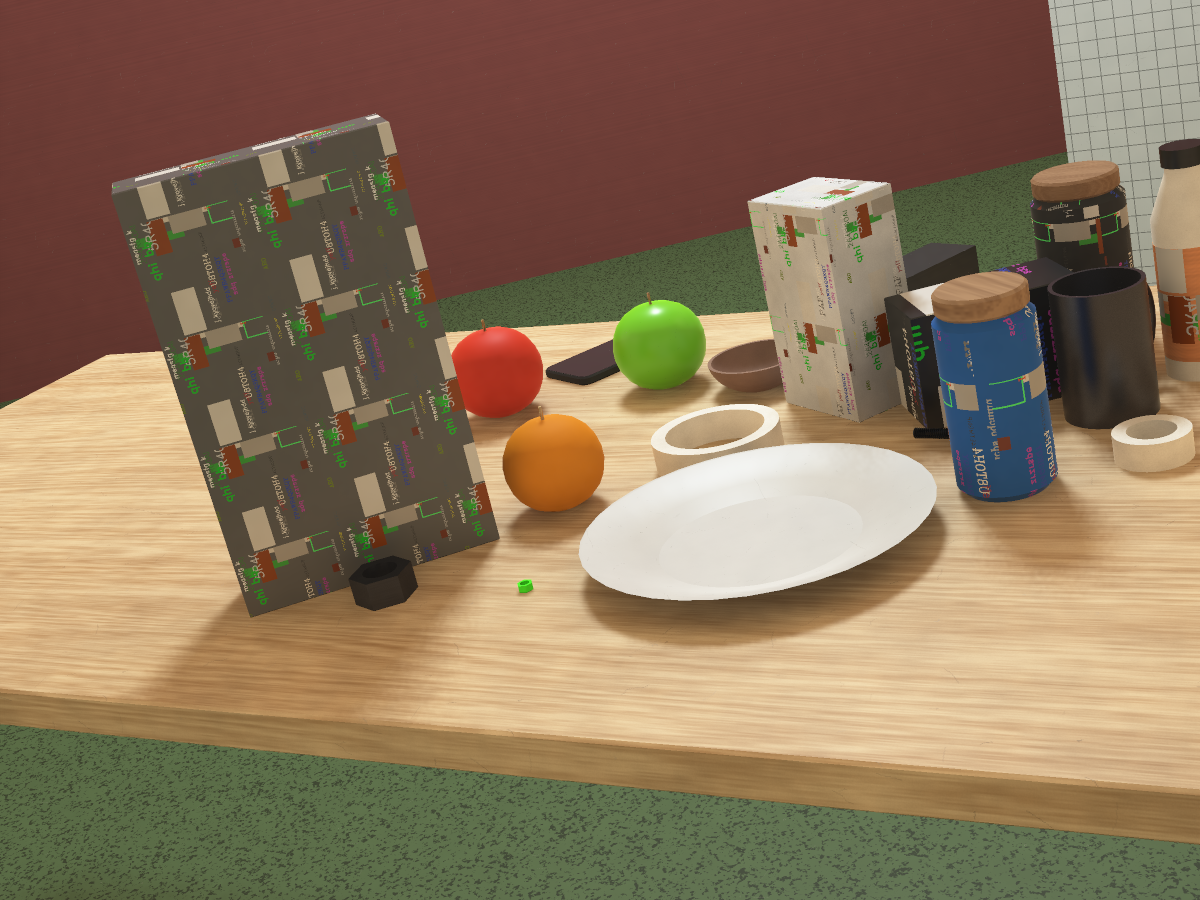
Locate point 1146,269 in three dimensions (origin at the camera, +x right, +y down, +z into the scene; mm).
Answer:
(1076, -355, 3243)

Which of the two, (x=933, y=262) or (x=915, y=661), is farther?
(x=933, y=262)

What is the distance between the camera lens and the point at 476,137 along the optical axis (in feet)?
14.443

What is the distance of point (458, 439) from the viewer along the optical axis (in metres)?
1.160

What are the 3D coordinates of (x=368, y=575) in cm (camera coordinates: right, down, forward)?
(-16.0, 8.7, 114.1)

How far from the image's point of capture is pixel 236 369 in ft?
3.625

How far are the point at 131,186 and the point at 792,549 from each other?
0.487 metres

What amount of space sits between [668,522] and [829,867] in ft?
2.522

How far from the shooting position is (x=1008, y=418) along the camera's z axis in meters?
1.031

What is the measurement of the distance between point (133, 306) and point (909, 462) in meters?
3.724

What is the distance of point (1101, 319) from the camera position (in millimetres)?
1103

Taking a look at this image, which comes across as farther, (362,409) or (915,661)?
(362,409)

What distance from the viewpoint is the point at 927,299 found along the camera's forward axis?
3.947ft

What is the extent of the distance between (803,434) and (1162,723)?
0.497 m

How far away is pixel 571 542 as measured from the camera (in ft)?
3.790

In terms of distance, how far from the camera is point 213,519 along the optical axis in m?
1.370
